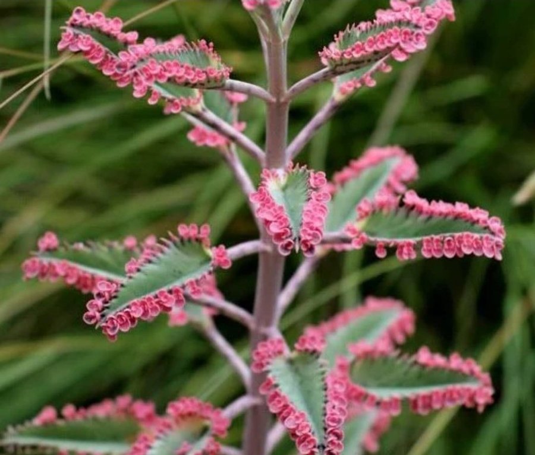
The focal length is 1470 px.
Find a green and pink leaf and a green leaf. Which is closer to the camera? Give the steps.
Green and pink leaf: pixel (416, 382), depth ≈ 91.4 cm
Green leaf: pixel (414, 226), depth ≈ 82.9 cm
Compare the depths: 82.9 < 91.4
Closer: green leaf
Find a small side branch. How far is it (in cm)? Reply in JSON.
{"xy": [231, 134], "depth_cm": 84.6}
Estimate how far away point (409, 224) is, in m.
0.832
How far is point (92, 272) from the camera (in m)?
0.898
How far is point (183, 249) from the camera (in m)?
0.816
